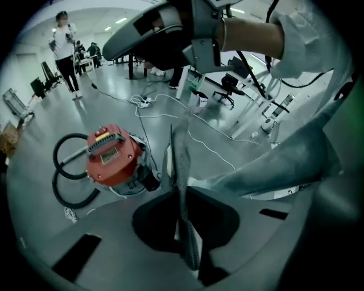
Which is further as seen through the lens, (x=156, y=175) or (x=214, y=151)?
(x=214, y=151)

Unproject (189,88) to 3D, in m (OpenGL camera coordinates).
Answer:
(0.158, 1.336, -1.833)

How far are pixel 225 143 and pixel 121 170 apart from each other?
1208 mm

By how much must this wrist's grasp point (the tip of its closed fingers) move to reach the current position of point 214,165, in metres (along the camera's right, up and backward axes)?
(0.342, -0.173, -0.778)

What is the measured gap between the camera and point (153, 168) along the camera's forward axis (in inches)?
27.50

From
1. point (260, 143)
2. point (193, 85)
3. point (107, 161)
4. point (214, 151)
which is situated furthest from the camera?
point (193, 85)

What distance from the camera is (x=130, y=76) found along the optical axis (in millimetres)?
1465

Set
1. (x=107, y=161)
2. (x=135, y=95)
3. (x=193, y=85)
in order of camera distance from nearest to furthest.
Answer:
(x=107, y=161), (x=135, y=95), (x=193, y=85)

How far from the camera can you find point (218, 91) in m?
2.417

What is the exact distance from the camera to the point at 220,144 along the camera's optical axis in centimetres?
109.3

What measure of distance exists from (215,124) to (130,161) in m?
1.307

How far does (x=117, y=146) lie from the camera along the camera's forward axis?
0.266 metres

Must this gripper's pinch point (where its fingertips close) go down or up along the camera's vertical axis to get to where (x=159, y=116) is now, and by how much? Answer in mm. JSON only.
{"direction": "up", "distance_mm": 414}

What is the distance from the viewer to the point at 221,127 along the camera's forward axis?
130.5 cm

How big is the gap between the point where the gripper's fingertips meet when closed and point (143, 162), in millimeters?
259

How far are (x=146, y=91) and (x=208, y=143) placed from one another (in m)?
1.376

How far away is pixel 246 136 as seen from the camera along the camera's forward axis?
140.5 centimetres

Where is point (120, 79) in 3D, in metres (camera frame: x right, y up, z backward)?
(-1.429, 1.514, -1.427)

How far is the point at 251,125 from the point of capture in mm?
1805

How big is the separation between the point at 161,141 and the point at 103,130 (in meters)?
0.593

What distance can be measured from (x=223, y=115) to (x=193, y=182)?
1.434 m

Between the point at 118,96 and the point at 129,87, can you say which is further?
the point at 129,87

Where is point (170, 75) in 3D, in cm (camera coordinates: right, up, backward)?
(-35.6, 203.3, -211.3)

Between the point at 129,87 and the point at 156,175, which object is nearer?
the point at 156,175

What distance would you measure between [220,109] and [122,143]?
1866mm

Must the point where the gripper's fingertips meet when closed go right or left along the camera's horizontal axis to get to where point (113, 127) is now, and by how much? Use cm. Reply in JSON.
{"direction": "left", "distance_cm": 31.7}

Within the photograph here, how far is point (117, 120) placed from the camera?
2.788 ft
